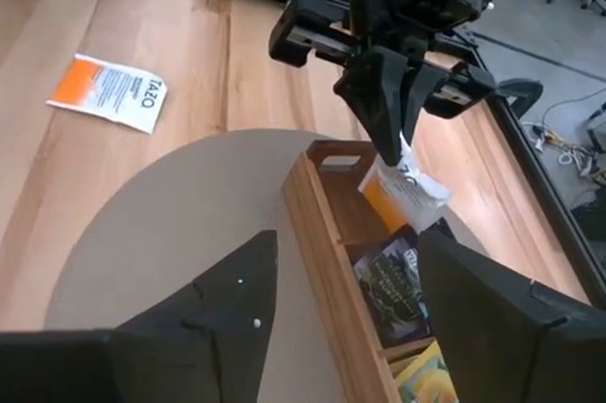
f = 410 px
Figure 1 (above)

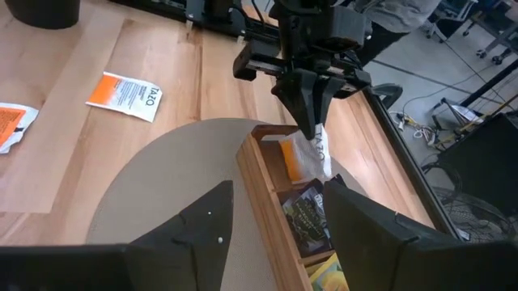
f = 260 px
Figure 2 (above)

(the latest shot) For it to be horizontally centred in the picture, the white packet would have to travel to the right.
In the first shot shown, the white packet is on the left.
